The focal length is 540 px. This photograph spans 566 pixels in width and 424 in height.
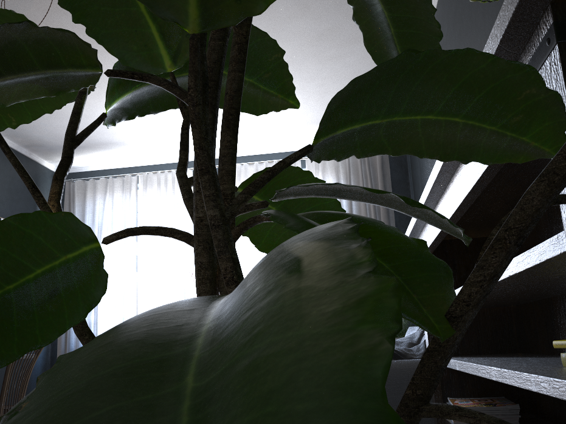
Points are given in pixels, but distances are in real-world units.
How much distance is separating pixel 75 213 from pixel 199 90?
6.62 metres

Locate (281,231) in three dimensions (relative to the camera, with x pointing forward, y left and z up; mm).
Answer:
(629, 2, -22)

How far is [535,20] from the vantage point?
786 mm

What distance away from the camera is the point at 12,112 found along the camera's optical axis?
0.78m

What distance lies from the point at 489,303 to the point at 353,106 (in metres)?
1.88

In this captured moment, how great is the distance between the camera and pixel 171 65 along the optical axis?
501mm

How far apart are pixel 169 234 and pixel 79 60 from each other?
139mm

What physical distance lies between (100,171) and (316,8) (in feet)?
12.9

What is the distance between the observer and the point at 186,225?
6.16 metres

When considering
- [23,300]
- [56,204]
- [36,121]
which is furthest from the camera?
[36,121]

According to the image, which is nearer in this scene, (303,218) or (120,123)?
(303,218)

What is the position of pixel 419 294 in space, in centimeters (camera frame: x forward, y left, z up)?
(31, -8, -5)

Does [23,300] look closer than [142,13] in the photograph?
Yes

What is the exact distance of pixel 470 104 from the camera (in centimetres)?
41

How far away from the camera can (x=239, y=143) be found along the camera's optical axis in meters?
6.23

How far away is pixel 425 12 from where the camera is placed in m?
0.55

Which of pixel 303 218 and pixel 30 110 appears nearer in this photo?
pixel 303 218

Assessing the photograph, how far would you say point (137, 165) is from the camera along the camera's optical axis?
664cm

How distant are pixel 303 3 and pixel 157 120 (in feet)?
7.56

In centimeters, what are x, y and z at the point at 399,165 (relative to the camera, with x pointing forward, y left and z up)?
(621, -133, 53)

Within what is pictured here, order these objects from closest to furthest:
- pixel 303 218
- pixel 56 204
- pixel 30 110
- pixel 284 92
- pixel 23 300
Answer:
pixel 303 218 < pixel 23 300 < pixel 56 204 < pixel 284 92 < pixel 30 110

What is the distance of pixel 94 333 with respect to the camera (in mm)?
6040

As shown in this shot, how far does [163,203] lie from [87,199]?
0.98m
